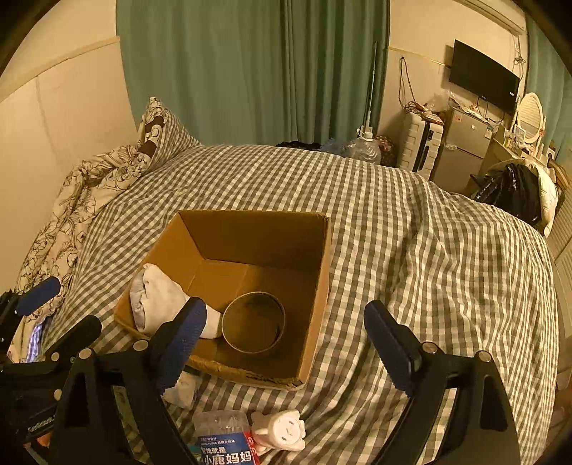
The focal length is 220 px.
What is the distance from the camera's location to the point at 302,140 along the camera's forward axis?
2144 millimetres

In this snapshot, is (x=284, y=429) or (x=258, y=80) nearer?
(x=284, y=429)

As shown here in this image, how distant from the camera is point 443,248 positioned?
11.28 inches

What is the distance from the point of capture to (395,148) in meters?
1.586

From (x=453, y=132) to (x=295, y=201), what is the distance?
1.591 metres

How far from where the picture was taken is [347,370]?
216 millimetres

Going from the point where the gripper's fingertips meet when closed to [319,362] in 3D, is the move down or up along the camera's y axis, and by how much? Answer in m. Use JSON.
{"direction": "down", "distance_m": 0.111}

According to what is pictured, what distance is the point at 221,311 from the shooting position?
0.982 feet

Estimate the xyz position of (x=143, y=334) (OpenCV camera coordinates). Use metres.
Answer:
(-0.144, 0.096, 0.176)

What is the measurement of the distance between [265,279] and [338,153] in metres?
1.471

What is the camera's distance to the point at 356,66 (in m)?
1.440

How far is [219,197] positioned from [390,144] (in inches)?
65.94

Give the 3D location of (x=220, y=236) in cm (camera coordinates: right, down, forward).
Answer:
(-9.6, -0.5, 31.4)

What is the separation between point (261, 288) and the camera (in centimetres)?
32.1

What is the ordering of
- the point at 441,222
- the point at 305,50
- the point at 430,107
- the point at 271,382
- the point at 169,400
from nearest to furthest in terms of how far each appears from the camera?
1. the point at 271,382
2. the point at 169,400
3. the point at 441,222
4. the point at 430,107
5. the point at 305,50

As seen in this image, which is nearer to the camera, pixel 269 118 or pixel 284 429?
pixel 284 429

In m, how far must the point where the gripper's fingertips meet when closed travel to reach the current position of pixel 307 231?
0.153

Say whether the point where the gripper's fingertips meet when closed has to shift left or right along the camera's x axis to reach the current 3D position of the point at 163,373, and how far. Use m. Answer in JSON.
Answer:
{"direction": "left", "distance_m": 0.046}

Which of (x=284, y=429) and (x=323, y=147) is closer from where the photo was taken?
(x=284, y=429)

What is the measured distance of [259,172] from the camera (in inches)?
19.27

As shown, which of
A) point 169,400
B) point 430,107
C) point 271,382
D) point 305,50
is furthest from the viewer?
point 305,50

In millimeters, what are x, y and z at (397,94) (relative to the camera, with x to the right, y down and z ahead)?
(974, -1264, 1435)

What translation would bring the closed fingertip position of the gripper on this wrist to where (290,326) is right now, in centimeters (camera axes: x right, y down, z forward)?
(0.5, 7.8, 14.6)

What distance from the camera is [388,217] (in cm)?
35.6

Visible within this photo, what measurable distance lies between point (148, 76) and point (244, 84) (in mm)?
771

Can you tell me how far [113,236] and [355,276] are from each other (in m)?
0.444

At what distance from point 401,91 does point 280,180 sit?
70.72 inches
